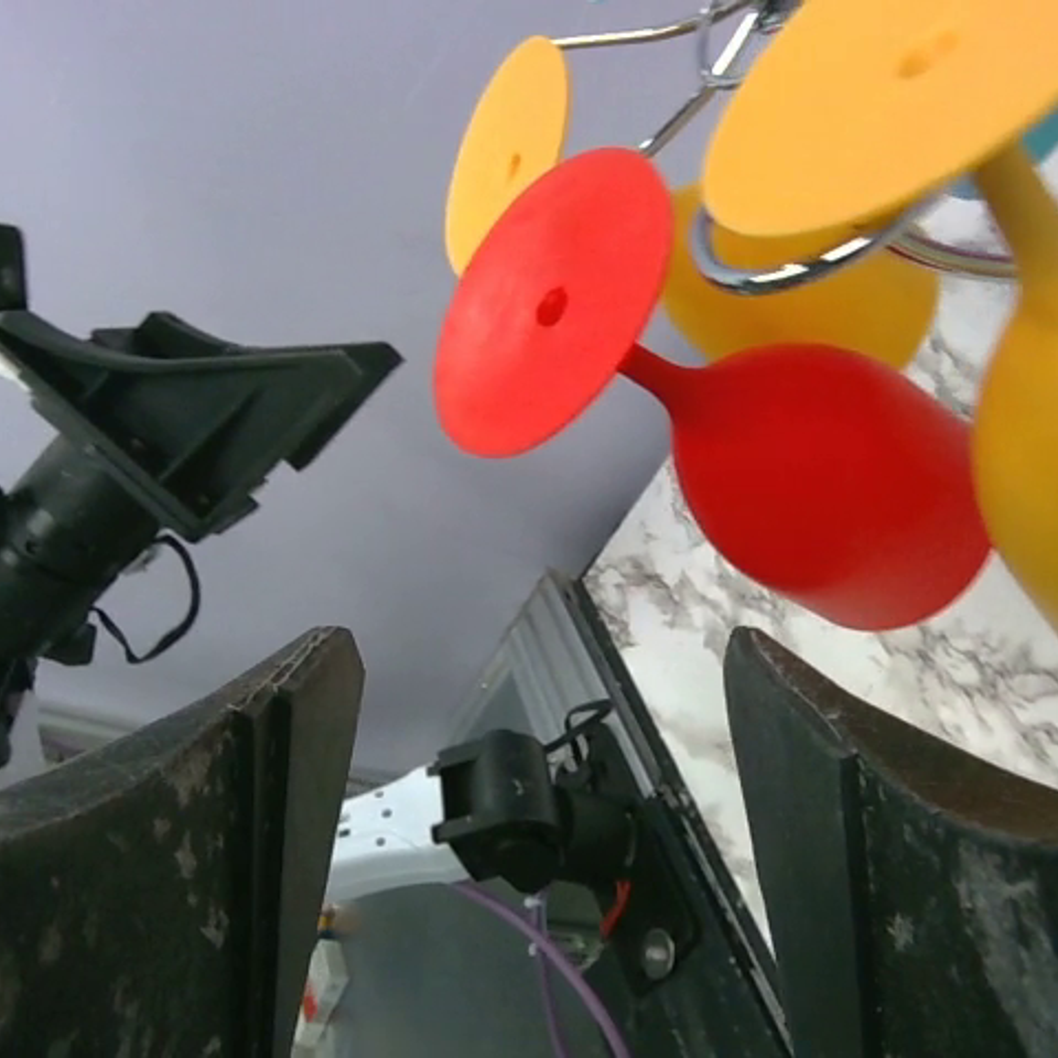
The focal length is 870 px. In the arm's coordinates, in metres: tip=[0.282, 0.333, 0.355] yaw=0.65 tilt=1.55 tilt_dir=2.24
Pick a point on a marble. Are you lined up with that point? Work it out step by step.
Marble: at (984, 677)
Where the gripper would land if it went straight down: right of the picture
Offset right in the picture ≈ -0.074 m
Offset up in the picture ≈ 0.142 m
Picture right, in the arm's axes = (cos(yaw), sin(yaw)) = (cos(0.65), sin(0.65)) = (0.796, 0.605)
Picture up, in the arm's axes = (-sin(yaw), cos(yaw)) = (-0.605, 0.796)
Move = offset right × picture right + offset up × picture up = -0.074 × (0.796, 0.605) + 0.142 × (-0.605, 0.796) = (-0.145, 0.068) m
Goal = tip + move = (0.282, 0.333) + (-0.145, 0.068) = (0.137, 0.401) m
Length of the move = √((-0.145)² + 0.068²) = 0.160 m
Lined up (within 0.02 m)? 0.160 ≥ 0.02, so no
